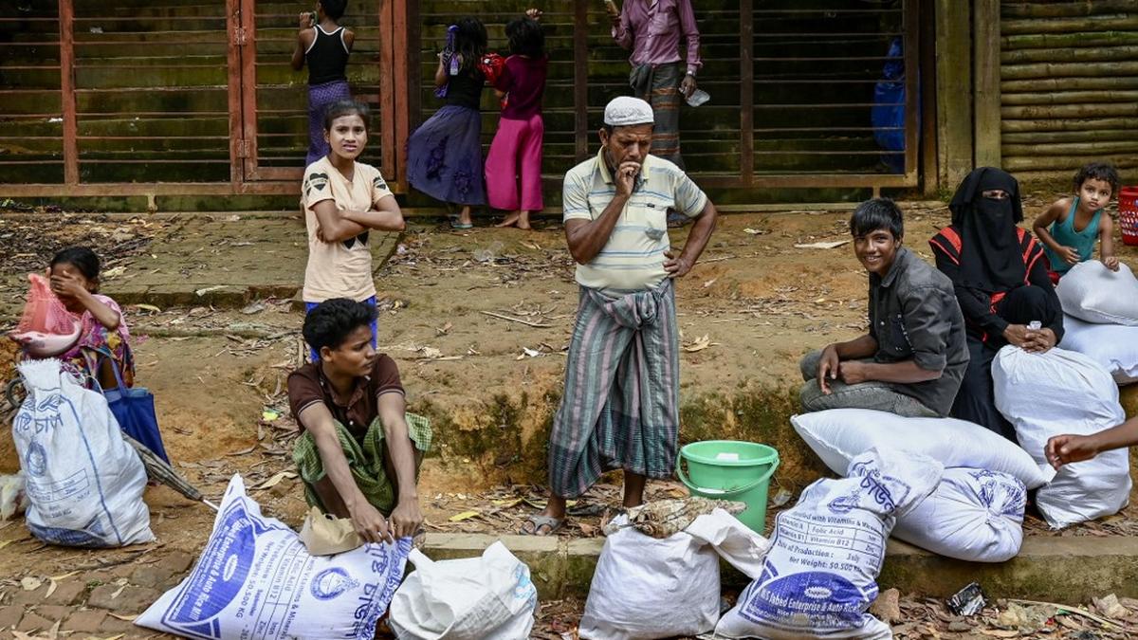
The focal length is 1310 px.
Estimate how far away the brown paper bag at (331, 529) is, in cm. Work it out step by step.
Edges: (300, 536), (360, 536)
Physical span ≈ 21.6 cm
Span in the image = 360 − 300 = 60 px
Depth = focal length × physical span ÷ span in the image = 1310 × 21.6 ÷ 60 = 471.6 cm
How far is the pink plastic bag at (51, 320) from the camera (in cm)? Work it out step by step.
Edges: (50, 281), (28, 354)
Physical span ≈ 31.8 cm
Span in the image = √((50 − 28)² + (354 − 281)²) = 76 px
Depth = focal length × physical span ÷ span in the image = 1310 × 31.8 ÷ 76 = 548.1 cm
